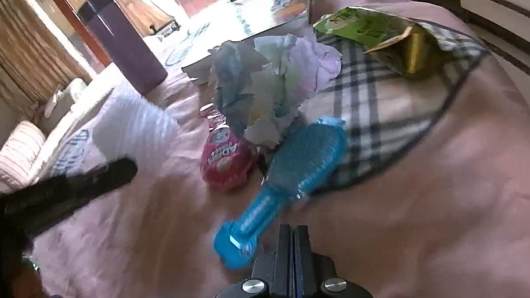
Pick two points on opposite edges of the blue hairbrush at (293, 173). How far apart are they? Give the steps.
Real size ≈ 10.4 cm
Edges: (220, 259), (340, 119)
Size in pixels = √((340 - 220)² + (259 - 119)²) = 184 px
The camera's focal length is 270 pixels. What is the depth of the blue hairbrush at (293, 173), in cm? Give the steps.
Distance from the camera = focal length · real size / size in pixels = 270 · 10.4 / 184 = 15.3 cm
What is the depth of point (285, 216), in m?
0.151
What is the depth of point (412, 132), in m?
0.147
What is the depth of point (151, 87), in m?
0.395
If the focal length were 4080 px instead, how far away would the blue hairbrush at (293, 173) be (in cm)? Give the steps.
Distance from the camera = focal length · real size / size in pixels = 4080 · 10.4 / 184 = 230.6 cm
